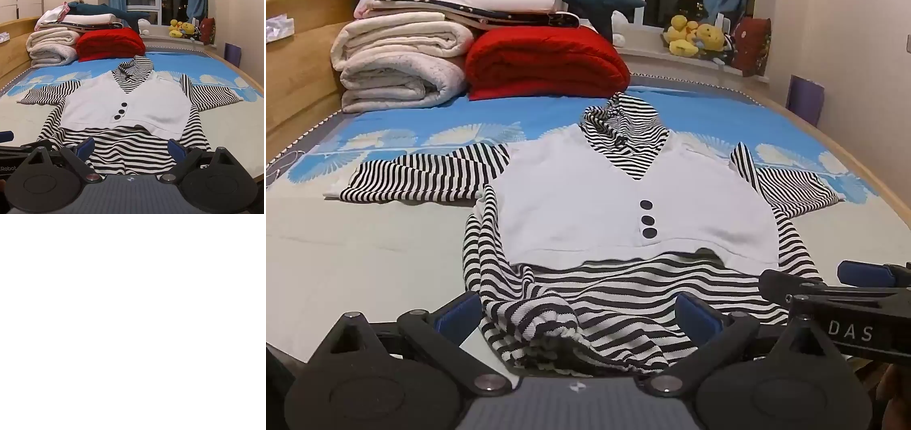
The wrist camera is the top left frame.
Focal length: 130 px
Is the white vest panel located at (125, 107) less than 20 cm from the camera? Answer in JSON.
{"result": false}

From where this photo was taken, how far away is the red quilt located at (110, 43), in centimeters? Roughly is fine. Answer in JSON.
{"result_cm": 93}

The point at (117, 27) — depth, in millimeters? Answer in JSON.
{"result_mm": 965}

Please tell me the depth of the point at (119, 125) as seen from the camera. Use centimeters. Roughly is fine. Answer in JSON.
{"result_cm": 37}

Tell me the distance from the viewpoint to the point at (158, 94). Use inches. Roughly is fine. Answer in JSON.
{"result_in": 21}

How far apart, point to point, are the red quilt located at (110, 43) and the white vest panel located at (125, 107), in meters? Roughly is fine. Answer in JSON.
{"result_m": 0.71}

